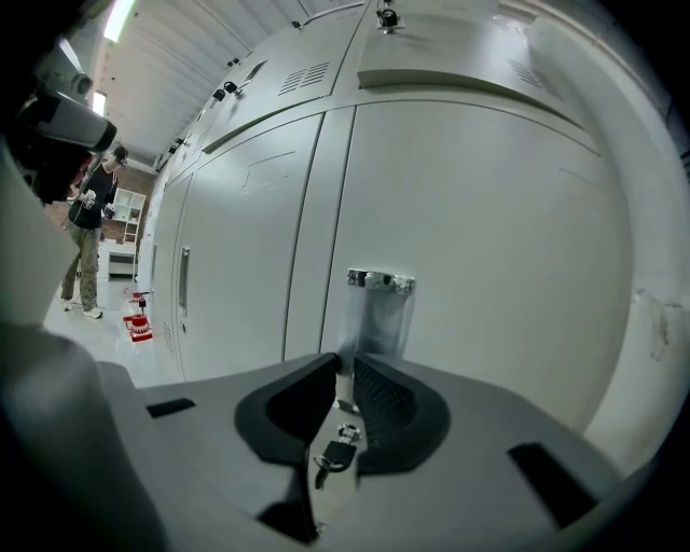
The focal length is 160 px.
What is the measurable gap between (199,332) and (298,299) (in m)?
0.183

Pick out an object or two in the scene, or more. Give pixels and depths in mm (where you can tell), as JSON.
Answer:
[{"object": "person", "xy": [92, 238]}, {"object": "small key", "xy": [336, 456]}, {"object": "frame strip", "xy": [325, 206], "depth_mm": 112}]

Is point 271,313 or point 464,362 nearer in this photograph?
point 464,362

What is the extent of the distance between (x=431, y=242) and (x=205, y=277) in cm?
23.7

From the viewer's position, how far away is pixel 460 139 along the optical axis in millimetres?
79

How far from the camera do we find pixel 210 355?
162mm

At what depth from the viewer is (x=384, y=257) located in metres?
0.097

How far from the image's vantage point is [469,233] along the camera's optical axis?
0.263ft

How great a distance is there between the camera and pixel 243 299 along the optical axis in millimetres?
138

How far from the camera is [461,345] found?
0.080 m

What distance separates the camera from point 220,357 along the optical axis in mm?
153

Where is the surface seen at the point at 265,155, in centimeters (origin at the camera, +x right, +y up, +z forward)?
(-8.3, 12.3, 13.7)

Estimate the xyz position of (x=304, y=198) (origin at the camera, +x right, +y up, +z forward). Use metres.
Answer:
(-0.032, 0.059, 0.119)

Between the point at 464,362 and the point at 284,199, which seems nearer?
the point at 464,362

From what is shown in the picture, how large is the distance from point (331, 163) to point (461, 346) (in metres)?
0.154

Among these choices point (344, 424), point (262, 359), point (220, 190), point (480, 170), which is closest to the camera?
point (480, 170)

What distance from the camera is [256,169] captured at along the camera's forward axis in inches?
5.54
